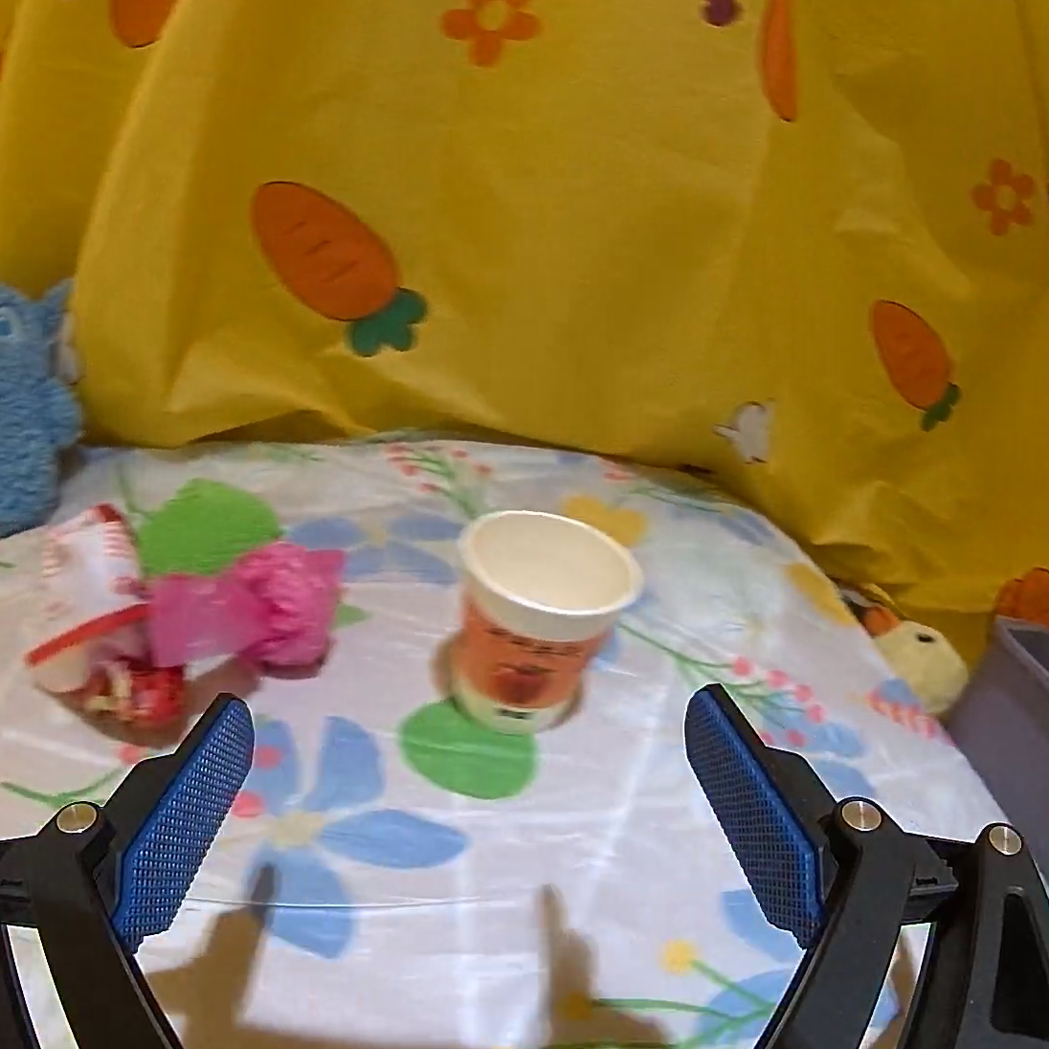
Q1. Suppose another picture is butted against this photo's left edge. Is the yellow carrot-print cloth at <872, 229> nearer that shared border than the opposite edge?
A1. no

Q2. Pulling the yellow carrot-print cloth at <872, 229> toward the side edge of the photo it's farthest from: left or right?
A2. left

